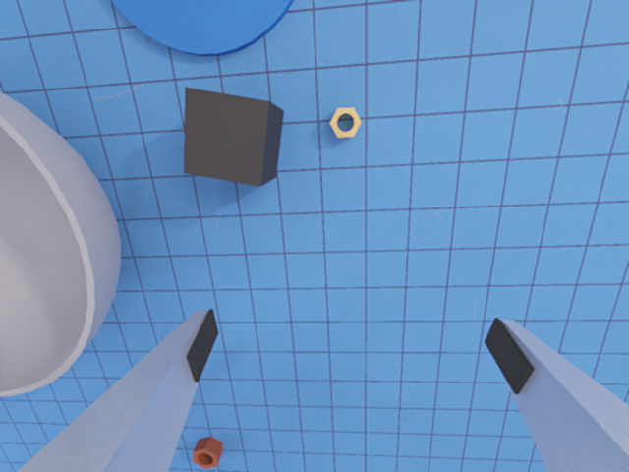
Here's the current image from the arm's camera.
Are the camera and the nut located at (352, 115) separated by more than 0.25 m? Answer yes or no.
No

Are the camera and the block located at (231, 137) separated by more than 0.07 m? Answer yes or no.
Yes

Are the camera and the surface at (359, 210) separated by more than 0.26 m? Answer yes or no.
No

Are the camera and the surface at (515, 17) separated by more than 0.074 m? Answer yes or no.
Yes

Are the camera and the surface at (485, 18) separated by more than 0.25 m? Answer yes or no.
No

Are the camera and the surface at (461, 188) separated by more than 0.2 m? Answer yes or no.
No

